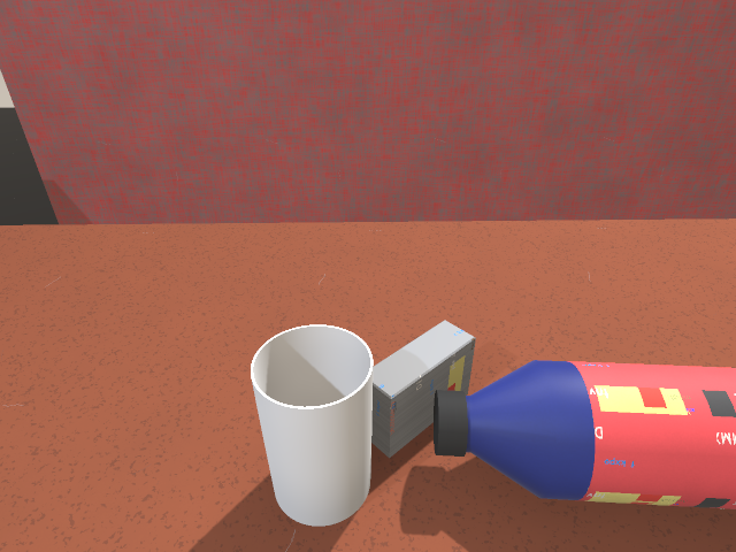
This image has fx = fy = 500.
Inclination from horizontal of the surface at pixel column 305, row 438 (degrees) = 89
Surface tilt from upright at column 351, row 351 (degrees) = 1
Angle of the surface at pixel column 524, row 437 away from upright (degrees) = 32
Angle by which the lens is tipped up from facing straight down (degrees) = 57
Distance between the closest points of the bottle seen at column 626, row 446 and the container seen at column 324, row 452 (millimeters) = 30
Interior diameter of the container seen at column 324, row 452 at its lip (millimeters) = 48
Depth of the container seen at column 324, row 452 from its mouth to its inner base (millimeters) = 74
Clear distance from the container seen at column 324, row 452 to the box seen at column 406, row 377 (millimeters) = 8
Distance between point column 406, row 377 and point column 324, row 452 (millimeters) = 62
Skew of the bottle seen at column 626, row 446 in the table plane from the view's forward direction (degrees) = 86
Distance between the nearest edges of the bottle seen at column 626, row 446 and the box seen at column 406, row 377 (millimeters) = 6
